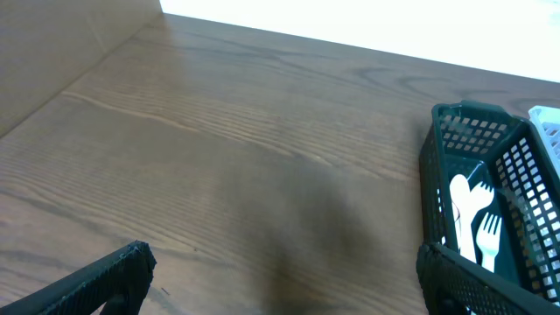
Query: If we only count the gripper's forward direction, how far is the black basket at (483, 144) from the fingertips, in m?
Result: 0.308
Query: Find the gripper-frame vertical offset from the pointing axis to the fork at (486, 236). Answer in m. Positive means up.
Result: -0.171
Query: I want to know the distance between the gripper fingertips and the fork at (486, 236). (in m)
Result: 0.368
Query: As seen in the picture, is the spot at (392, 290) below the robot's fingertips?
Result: yes
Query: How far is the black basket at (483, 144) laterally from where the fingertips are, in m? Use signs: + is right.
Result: 0.294
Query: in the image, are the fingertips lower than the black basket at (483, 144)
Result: yes
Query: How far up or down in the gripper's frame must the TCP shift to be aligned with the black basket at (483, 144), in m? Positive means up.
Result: -0.092
